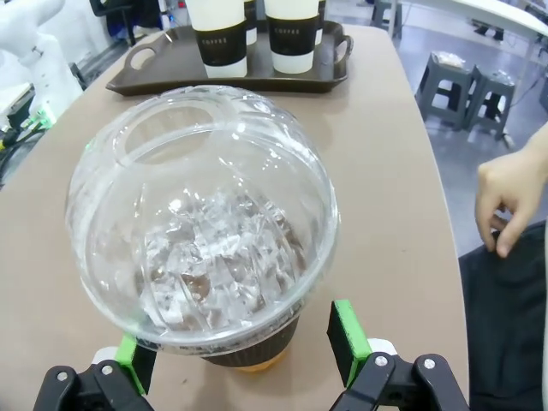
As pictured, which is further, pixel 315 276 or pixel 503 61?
pixel 503 61

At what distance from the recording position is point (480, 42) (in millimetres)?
2988

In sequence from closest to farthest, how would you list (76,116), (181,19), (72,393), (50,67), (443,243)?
(72,393) < (443,243) < (76,116) < (50,67) < (181,19)

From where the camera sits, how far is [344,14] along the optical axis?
3.223 meters

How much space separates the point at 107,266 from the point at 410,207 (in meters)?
0.272

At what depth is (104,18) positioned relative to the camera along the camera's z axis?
269.6cm

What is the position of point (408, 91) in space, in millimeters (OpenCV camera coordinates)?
(201, -185, 414)

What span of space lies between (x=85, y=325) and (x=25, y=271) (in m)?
0.117

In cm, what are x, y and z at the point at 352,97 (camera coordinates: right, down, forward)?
(10.8, -16.2, 40.2)

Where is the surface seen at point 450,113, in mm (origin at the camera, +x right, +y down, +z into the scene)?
(1131, -644, 1701)

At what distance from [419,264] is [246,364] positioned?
0.168 metres

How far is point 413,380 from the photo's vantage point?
0.078 m

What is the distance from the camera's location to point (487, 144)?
1.650m

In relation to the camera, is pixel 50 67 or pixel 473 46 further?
pixel 473 46

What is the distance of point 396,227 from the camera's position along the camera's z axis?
0.265 m

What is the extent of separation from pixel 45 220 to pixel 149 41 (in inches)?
21.53

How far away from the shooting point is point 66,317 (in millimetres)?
221

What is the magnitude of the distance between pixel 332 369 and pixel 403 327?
0.204ft

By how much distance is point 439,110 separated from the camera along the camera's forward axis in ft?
5.644

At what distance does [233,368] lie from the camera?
0.649 ft

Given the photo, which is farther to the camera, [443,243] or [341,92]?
[341,92]

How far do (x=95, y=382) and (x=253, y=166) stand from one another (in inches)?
3.13

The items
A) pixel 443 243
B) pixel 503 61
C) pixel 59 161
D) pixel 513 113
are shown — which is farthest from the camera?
pixel 503 61
